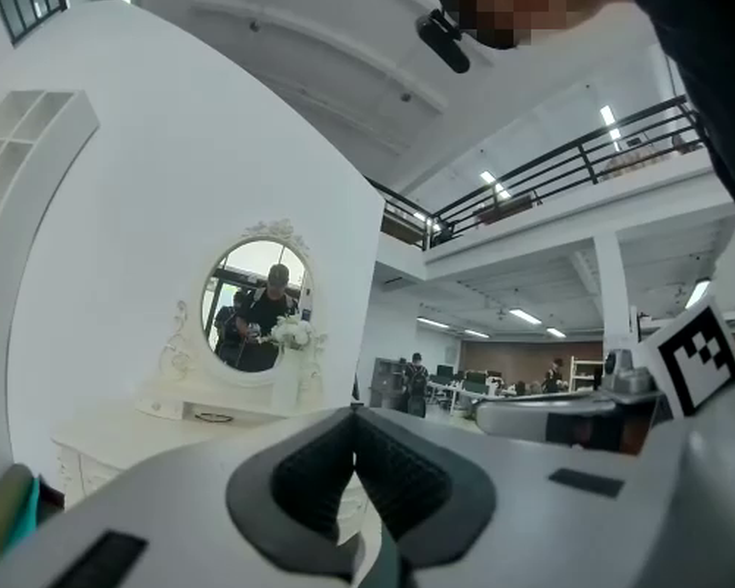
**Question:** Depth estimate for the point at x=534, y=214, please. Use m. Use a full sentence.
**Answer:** The z-distance from the camera to the point at x=534, y=214 is 1.77 meters.

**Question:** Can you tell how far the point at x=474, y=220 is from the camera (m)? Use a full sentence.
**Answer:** In this image, the depth of the point at x=474, y=220 is roughly 2.97 meters.

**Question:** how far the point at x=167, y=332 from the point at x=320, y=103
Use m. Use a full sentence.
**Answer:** Taking depth into account, the point at x=167, y=332 and the point at x=320, y=103 are 4.58 meters apart.

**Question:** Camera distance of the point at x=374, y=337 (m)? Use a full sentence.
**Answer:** The range from the camera to the point at x=374, y=337 is 3.96 meters.

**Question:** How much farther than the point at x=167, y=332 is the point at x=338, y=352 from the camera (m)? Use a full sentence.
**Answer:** The depth gap between the point at x=167, y=332 and the farther point at x=338, y=352 is 0.33 meters.

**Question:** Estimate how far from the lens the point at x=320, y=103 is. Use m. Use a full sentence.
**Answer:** The point at x=320, y=103 appears at a camera distance of 3.33 meters.

